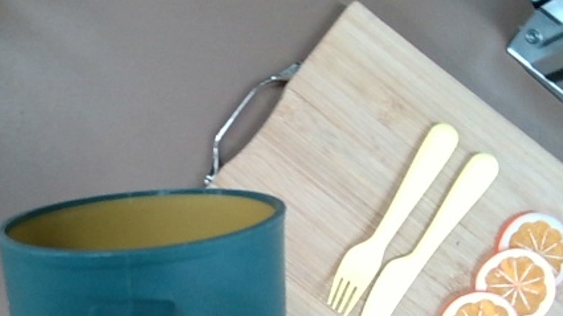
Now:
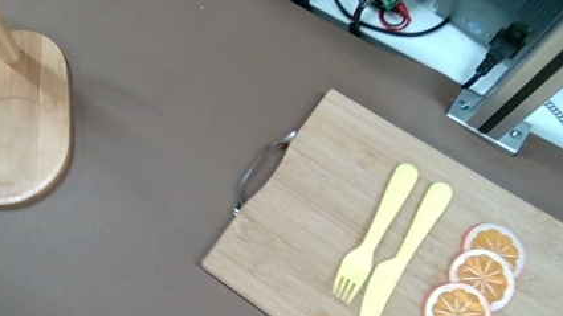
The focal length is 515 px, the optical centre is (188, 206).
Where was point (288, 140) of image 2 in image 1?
[286, 77]
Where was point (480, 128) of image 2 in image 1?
[549, 75]
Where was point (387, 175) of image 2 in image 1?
[416, 137]
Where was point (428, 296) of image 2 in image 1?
[446, 307]
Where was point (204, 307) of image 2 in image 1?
hidden
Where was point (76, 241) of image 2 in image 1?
out of view
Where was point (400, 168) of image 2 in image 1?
[436, 129]
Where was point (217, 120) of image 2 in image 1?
[189, 38]
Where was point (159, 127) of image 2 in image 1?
[105, 43]
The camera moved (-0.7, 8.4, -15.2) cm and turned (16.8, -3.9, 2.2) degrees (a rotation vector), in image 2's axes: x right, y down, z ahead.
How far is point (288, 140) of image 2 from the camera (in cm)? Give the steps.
In image 1: (286, 77)
Lens distortion: small
With the camera's turn undone = (286, 77) rotated by (-16.8, 3.9, -2.2) degrees = (317, 226)
Shift in y = 226 - 140 = 86 px
Pixels from centre = 226 - 206 = 20 px
Depth = (focal length · move down - pixels from centre · move ahead) / shift = (515 · 8.4 - 20 · (-15.2)) / 86 = (4326 - (-304)) / 86 = 4630 / 86 = 53.8 cm
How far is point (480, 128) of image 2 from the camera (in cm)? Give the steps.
In image 1: (549, 75)
Lens distortion: small
With the camera's turn undone = (549, 75) rotated by (-16.8, 3.9, -2.2) degrees = (587, 212)
Shift in x = 587 - 480 = 107 px
Pixels from centre = 587 - 188 = 399 px
Depth = (focal length · move right - pixels from centre · move ahead) / shift = (515 · (-0.7) - 399 · (-15.2)) / 107 = (-360.5 - (-6064.8)) / 107 = 5704.3 / 107 = 53.3 cm
